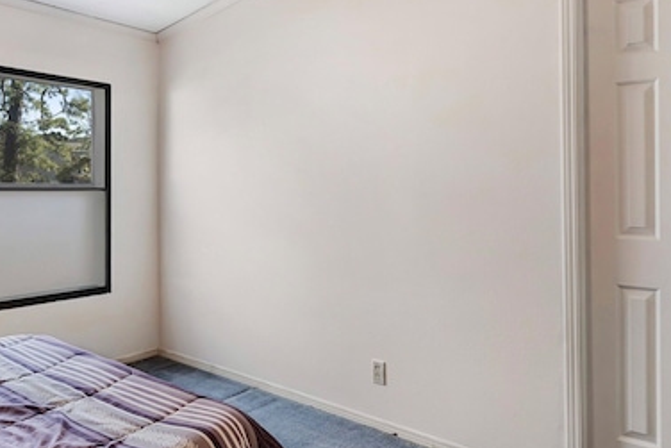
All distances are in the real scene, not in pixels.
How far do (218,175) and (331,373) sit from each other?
1.49 m

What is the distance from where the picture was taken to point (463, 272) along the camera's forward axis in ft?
8.00

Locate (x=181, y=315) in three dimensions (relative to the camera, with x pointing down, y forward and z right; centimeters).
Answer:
(66, 390, -113)

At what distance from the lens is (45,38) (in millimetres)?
3392

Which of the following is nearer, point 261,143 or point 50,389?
point 50,389

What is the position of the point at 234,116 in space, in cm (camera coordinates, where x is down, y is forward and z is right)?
(-69, 343, -65)

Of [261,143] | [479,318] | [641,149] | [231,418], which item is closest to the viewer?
[231,418]

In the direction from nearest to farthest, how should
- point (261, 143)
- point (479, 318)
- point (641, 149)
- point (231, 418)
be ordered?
point (231, 418)
point (641, 149)
point (479, 318)
point (261, 143)

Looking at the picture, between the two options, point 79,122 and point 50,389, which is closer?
point 50,389

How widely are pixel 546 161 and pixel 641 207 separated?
381mm

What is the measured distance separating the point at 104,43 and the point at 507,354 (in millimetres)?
3280

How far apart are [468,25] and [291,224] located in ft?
4.72

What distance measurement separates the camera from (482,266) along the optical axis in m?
2.38

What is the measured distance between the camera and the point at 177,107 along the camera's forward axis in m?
3.86

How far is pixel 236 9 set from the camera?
11.1ft

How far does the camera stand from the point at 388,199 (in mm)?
2683

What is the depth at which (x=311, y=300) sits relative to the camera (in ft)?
10.0

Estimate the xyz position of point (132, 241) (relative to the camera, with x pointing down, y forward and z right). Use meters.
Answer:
(0.13, 3.91, -1.49)

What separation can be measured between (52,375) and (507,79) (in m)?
2.12

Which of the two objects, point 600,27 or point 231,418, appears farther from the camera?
point 600,27

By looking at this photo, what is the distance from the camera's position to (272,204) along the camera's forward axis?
10.6 ft

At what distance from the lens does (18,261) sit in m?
3.39

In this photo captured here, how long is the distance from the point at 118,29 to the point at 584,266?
338 centimetres
